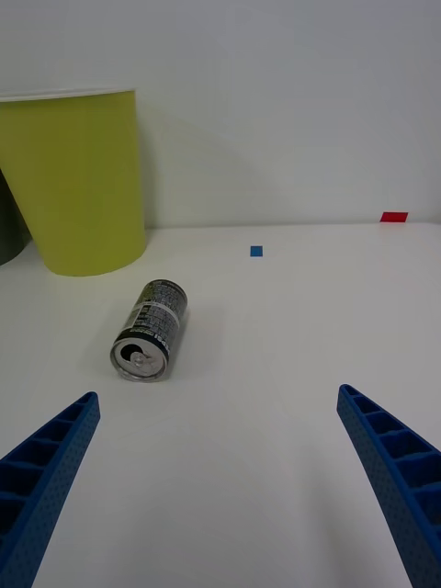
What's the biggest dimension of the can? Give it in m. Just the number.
0.110
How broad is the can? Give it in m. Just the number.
0.049
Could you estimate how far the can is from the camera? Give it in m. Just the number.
0.318
